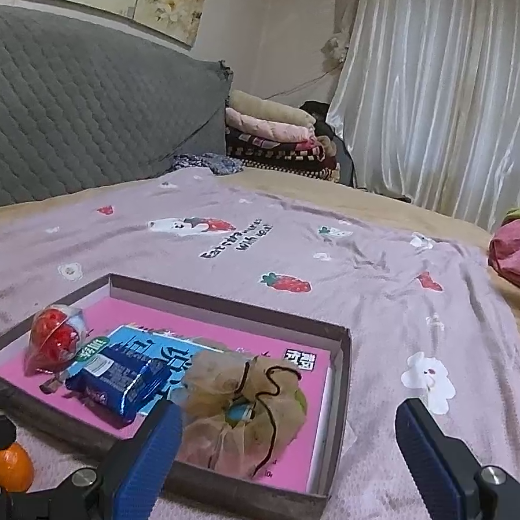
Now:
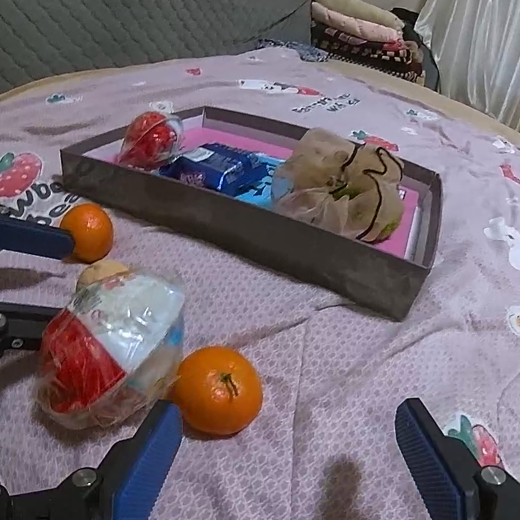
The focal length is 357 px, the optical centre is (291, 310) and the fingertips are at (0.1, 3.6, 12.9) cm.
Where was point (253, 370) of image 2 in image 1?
out of view
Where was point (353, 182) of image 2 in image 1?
[248, 404]
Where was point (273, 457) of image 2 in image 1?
out of view
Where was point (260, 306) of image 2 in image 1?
out of view
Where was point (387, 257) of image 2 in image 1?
[286, 494]
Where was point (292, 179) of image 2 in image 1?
[186, 407]
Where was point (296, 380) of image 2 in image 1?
out of view
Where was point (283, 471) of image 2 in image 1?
out of view
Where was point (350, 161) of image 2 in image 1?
[242, 386]
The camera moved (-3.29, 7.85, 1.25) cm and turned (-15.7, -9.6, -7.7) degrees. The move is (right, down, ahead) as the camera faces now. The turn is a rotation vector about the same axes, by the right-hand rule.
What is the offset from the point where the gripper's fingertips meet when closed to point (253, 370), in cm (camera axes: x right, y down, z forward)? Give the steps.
In image 1: out of view, so can't triangulate
Depth ≈ 14.7 cm
Right of the camera = (x - centre x) × depth / focal length = (253 - 291) × 14.7 / 357 = -1.6 cm
Down from the camera = (y - centre y) × depth / focal length = (370 - 310) × 14.7 / 357 = 2.5 cm
From the fingertips = (right, down, depth) - fingertips = (-1.6, 2.5, 14.7) - (0.1, 3.6, 12.9) = (-1.7, -1.1, 1.8) cm
Between the fingers? no
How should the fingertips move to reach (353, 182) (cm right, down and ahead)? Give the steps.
In image 1: (248, 404)
Lens distortion: too large to triangulate
Depth ≈ 21.8 cm
Right of the camera ≈ 4.0 cm
Down from the camera ≈ -8.3 cm
From the fingertips = (right, down, depth) - fingertips = (4.0, -8.3, 21.8) - (0.1, 3.6, 12.9) = (3.9, -11.9, 8.9) cm
Between the fingers? no
